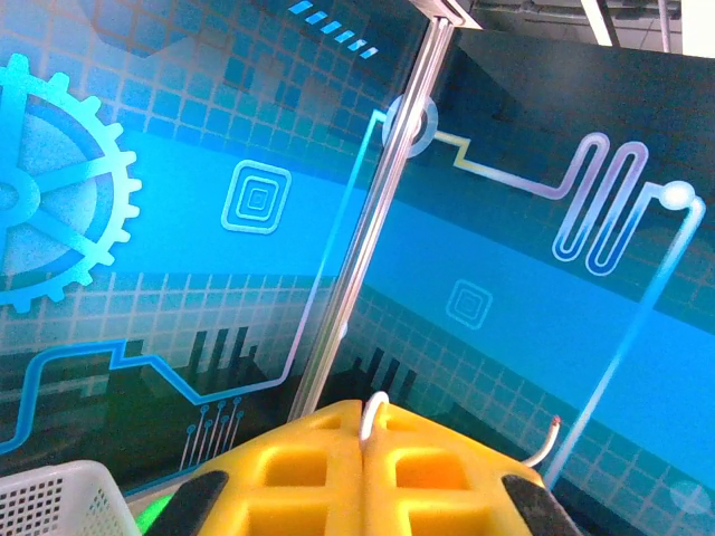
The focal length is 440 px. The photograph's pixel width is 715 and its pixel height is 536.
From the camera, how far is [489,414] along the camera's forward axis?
30.07 inches

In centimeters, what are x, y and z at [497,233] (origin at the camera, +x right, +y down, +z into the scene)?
(24.4, -5.8, 75.4)

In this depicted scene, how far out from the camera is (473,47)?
781mm

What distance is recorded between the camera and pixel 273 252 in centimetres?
77.1

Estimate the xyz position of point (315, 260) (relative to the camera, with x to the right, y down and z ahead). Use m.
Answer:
(-0.082, -0.013, 0.860)

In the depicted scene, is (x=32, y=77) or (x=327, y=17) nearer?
(x=32, y=77)

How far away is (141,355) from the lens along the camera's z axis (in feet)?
2.17

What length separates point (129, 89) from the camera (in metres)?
0.50

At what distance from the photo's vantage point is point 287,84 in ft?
2.13

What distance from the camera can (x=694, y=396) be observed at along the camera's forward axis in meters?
0.59

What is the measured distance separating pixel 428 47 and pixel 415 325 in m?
0.53

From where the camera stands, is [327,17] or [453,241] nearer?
[327,17]

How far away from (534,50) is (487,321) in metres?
0.46

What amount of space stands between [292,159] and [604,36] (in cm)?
309.5

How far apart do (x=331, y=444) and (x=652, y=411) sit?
0.71 metres

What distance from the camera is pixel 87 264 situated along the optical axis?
54.9 centimetres

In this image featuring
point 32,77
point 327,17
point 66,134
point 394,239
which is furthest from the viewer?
point 394,239
